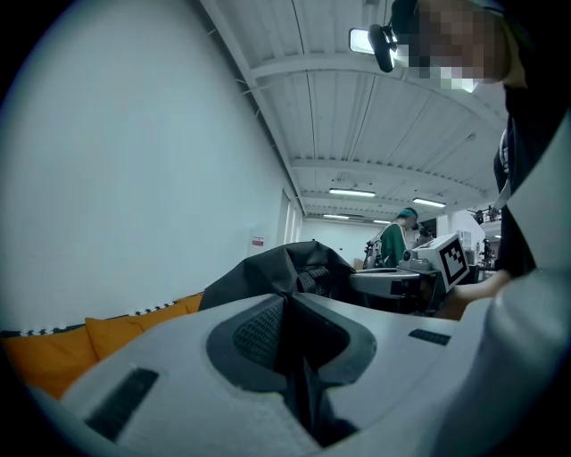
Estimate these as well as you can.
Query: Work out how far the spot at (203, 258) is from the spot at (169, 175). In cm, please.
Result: About 65.8 cm.
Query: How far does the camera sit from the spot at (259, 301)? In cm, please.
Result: About 9.2 cm.
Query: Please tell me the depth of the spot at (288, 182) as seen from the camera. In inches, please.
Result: About 133.4 in.
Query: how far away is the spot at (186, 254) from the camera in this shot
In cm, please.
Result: About 80.9 cm.
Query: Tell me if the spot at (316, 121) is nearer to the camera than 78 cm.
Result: No.
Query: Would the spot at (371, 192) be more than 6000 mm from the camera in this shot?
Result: No.
